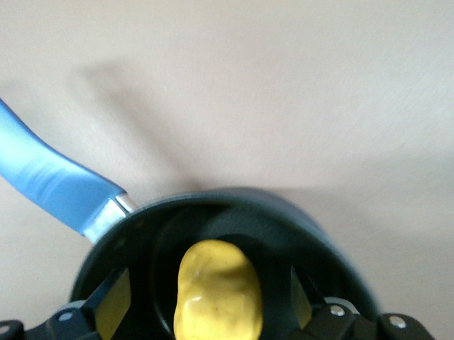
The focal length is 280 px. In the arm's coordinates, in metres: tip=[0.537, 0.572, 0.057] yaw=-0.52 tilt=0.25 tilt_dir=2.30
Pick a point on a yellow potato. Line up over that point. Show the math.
Yellow potato: pixel (220, 307)
Spot straight below the gripper: (211, 269)
Error right in the image ~ 0.006 m
Error up in the image ~ -0.019 m
Image right, in the arm's axes = (cos(yaw), sin(yaw)) = (cos(-0.52), sin(-0.52)) = (0.868, -0.497)
Image up, in the arm's axes = (-sin(yaw), cos(yaw)) = (0.497, 0.868)
Move = error right * image right + error up * image up = 0.006 * (0.868, -0.497) + (-0.019) * (0.497, 0.868) = (-0.004, -0.019) m
Goal = tip + move = (0.537, 0.572) + (-0.004, -0.019) = (0.533, 0.553) m
Length of the move = sqrt((-0.004)**2 + (-0.019)**2) = 0.019 m
Lined up before the move (within 0.02 m)? 0.019 < 0.02, so yes
